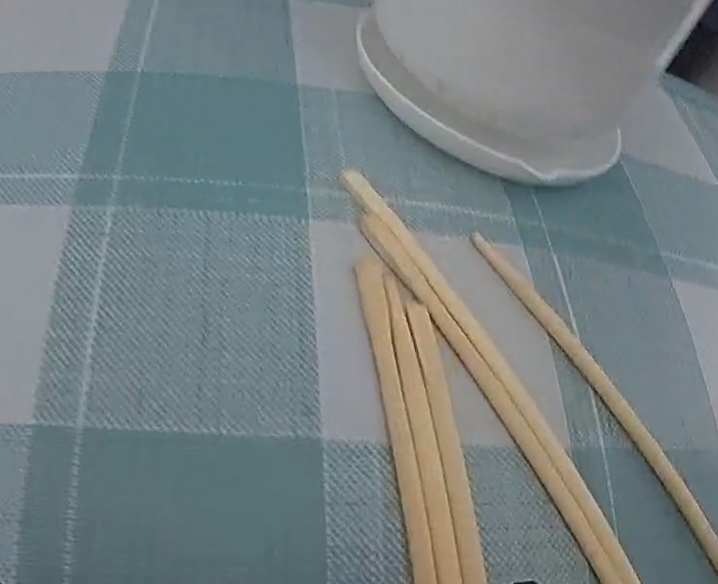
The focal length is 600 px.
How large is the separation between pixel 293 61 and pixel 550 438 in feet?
0.55

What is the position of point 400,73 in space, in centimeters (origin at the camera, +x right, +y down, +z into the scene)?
(1.7, -7.8, 20.5)

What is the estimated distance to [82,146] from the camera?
0.582 feet

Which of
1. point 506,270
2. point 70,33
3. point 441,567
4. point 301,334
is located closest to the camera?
point 441,567

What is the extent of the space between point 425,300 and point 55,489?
11.2 centimetres

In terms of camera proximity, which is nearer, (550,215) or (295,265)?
(295,265)

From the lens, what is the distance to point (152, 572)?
0.376 feet

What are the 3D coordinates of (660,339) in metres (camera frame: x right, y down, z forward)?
(0.110, 0.012, 0.199)

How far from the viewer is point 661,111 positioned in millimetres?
300

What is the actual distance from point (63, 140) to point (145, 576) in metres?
0.14

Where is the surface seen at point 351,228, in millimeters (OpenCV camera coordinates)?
(-2, -19, 185)

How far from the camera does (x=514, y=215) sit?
209 millimetres

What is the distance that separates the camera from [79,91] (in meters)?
0.19

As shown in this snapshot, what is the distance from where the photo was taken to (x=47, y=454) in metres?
0.12

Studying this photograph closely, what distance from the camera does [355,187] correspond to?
0.629 ft

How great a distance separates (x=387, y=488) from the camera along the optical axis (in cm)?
14.1

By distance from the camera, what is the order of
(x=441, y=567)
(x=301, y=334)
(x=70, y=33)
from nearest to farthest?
(x=441, y=567) < (x=301, y=334) < (x=70, y=33)

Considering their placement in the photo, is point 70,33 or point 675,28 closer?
point 675,28

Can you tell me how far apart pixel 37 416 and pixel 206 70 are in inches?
5.69

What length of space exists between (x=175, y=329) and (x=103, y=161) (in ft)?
0.22

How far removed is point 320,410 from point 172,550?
0.05 metres

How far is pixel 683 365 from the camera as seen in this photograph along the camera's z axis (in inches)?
7.73

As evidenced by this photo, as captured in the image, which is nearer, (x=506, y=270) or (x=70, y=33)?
(x=506, y=270)
